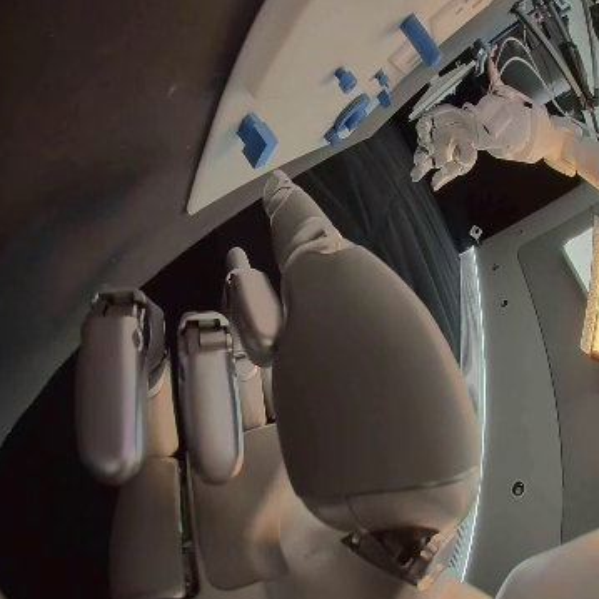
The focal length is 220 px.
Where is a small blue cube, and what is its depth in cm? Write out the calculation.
Pixel: (254, 139)
Edge pixels: (243, 149), (270, 129)
Span in the image = √((270 - 243)² + (149 - 129)²) = 34 px
Real span ≈ 2.2 cm
Depth = focal length · real span / span in the image = 220 · 2.2 / 34 = 14.2 cm
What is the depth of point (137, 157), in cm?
9.7
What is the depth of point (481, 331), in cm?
170.1
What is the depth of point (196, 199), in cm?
18.0
